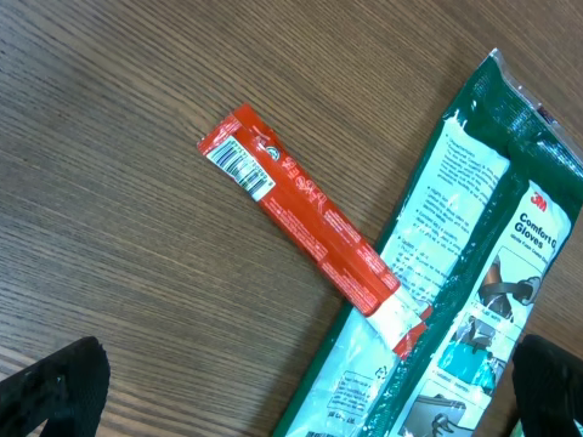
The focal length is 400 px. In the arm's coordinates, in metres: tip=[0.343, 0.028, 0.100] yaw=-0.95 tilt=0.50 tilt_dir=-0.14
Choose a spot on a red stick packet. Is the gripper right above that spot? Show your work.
Red stick packet: at (241, 146)
Spot straight below the gripper: (232, 264)
Offset right in the picture ≈ 0.004 m
Offset up in the picture ≈ 0.060 m
Picture right, in the arm's axes = (cos(yaw), sin(yaw)) = (cos(-0.95), sin(-0.95)) = (0.582, -0.813)
Picture up, in the arm's axes = (-sin(yaw), cos(yaw)) = (0.813, 0.582)
Move = offset right × picture right + offset up × picture up = 0.004 × (0.582, -0.813) + 0.060 × (0.813, 0.582) = (0.051, 0.032) m
Goal = tip + move = (0.343, 0.028) + (0.051, 0.032) = (0.394, 0.060) m
Distance to move = √(0.051² + 0.032²) = 0.060 m
Lined up (within 0.02 m)? 0.060 ≥ 0.02, so no
